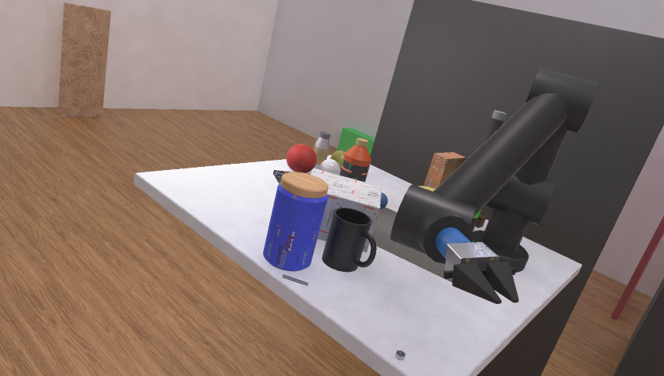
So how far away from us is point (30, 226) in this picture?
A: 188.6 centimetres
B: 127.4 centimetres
A
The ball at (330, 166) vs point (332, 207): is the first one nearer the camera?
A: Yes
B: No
B
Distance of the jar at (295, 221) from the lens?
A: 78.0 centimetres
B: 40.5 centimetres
A
